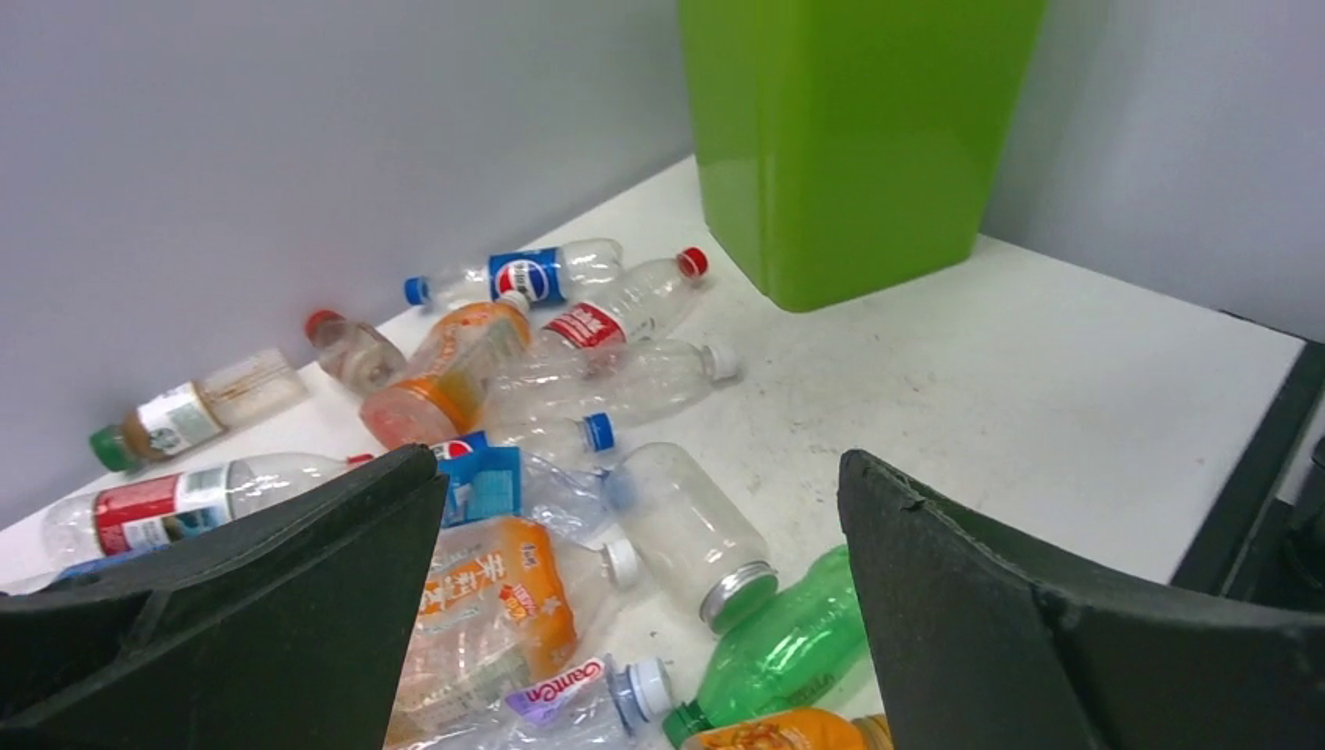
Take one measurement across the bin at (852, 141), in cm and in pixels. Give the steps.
True size ≈ 29.4 cm
Edges: (697, 156), (1000, 156)
Apparent size = 1000 - 697 = 303 px
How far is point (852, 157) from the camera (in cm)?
56.7
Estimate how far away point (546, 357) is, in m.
0.59
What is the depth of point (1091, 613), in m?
0.06
